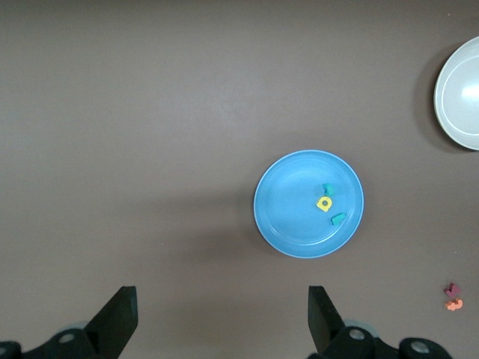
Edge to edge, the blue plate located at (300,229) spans 20 cm.
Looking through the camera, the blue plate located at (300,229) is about 54 cm away.
